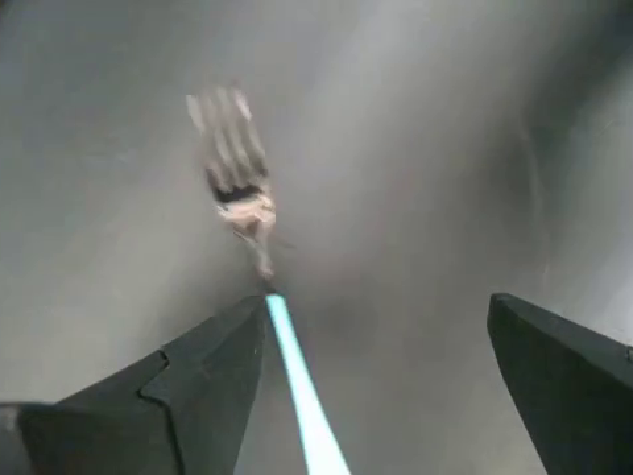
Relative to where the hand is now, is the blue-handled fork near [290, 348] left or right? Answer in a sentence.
Relative to the gripper, the blue-handled fork near [290, 348] is on the left.
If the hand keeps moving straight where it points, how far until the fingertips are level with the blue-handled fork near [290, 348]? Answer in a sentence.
For the fingertips to be even with the blue-handled fork near [290, 348], the arm must advance 1.6 inches.
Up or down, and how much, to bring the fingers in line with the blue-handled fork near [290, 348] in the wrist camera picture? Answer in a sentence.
In the eye-in-hand camera, the up/down gap between the gripper's aim and the blue-handled fork near [290, 348] is 1.5 inches down.
